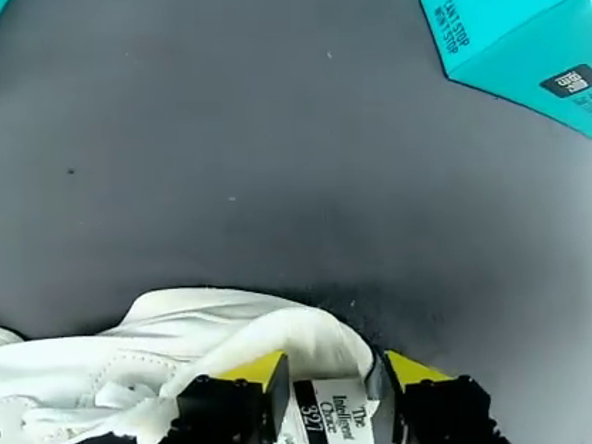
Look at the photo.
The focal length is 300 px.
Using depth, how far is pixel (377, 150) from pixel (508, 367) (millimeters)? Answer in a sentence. The segment joining pixel (377, 150) and pixel (508, 367) has a length of 214 mm.
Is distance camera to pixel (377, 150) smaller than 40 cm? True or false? True
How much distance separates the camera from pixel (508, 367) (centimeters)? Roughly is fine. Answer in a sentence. The camera sees pixel (508, 367) at a depth of 19 cm.
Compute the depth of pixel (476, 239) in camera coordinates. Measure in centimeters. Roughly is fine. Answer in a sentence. Pixel (476, 239) lies at roughly 19 cm from the camera.
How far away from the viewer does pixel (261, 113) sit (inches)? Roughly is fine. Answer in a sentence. In this image, the depth of pixel (261, 113) is roughly 6 in.
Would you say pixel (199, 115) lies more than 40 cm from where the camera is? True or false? False
